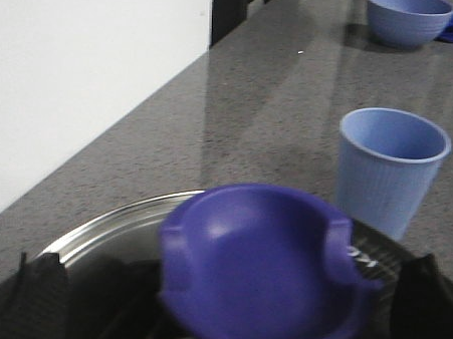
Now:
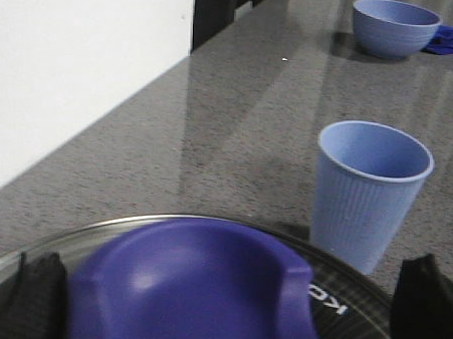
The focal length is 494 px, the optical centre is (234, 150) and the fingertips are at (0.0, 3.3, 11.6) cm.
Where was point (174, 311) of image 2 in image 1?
[239, 254]
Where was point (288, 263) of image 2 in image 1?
[331, 216]
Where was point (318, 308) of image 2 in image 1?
[353, 259]
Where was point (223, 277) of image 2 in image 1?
[278, 229]
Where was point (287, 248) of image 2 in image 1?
[330, 205]
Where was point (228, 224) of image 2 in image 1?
[278, 188]
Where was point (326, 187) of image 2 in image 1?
[349, 170]
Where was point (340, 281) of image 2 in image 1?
[369, 245]
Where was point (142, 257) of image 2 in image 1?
[211, 213]
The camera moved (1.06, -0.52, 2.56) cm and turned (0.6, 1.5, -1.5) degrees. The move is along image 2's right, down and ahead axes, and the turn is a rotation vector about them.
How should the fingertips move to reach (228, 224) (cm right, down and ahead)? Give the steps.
Match in image 1: (278, 188)
Lens distortion: small
Without the rotation = (278, 188) rotated by (-0.6, -1.5, 1.5) degrees = (264, 194)
Shift in x = 264 - 228 = 36 px
Pixels from centre = 264 - 234 = 30 px
Depth = (focal length × move right - pixels from centre × move ahead) / shift = (494 × 1.06 - 30 × 2.56) / 36 = (523.64 - 76.8) / 36 = 446.84 / 36 = 12.4 cm
Right of the camera = (x - centre x) × depth / focal length = (228 - 234) × 12.4 / 494 = -0.2 cm
Down from the camera = (y - centre y) × depth / focal length = (224 - 150) × 12.4 / 494 = 1.9 cm
From the fingertips = (right, down, depth) - fingertips = (-0.2, 1.9, 12.4) - (0.0, 3.3, 11.6) = (-0.2, -1.4, 0.8) cm
Between the fingers? maybe
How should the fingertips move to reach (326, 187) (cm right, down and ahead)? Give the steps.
Match in image 1: (349, 170)
Lens distortion: small
Without the rotation = (349, 170) rotated by (-0.6, -1.5, 1.5) degrees = (335, 178)
Shift in x = 335 - 326 = 9 px, too small to triangulate
Depth by eye ≈ 36.9 cm
Right of the camera = (x - centre x) × depth / focal length = (326 - 234) × 36.9 / 494 = 6.9 cm
Down from the camera = (y - centre y) × depth / focal length = (187 - 150) × 36.9 / 494 = 2.8 cm
From the fingertips = (right, down, depth) - fingertips = (6.9, 2.8, 36.9) - (0.0, 3.3, 11.6) = (6.9, -0.5, 25.3) cm
Between the fingers? no
